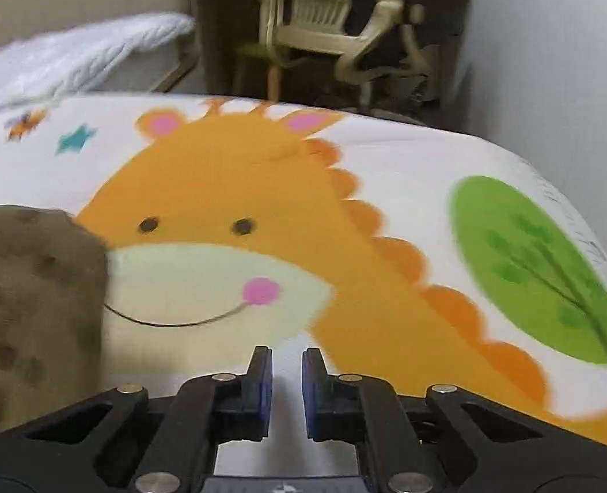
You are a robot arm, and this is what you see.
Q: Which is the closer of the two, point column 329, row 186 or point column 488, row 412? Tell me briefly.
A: Closer: point column 488, row 412
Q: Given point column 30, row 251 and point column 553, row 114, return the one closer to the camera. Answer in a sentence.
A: Point column 30, row 251 is in front.
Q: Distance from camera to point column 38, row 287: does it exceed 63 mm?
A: Yes
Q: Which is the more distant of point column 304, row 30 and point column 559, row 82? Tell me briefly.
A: Probably point column 304, row 30.
